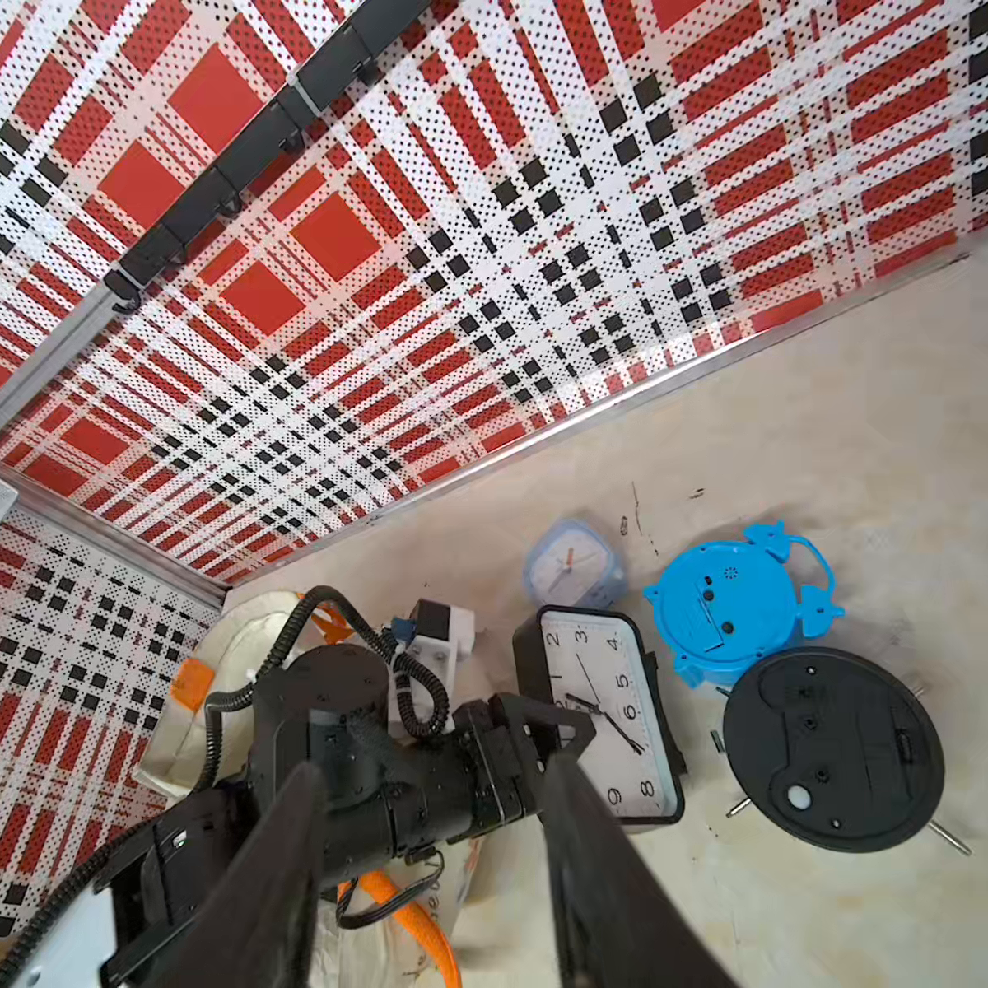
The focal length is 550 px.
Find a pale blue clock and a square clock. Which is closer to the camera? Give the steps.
Pale blue clock: at (571, 569), depth ≈ 58.7 cm
Square clock: at (610, 677), depth ≈ 48.3 cm
Depths: 48.3 < 58.7
Answer: square clock
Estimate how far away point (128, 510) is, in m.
0.899
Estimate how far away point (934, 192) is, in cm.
52.9
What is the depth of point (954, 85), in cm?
46.7
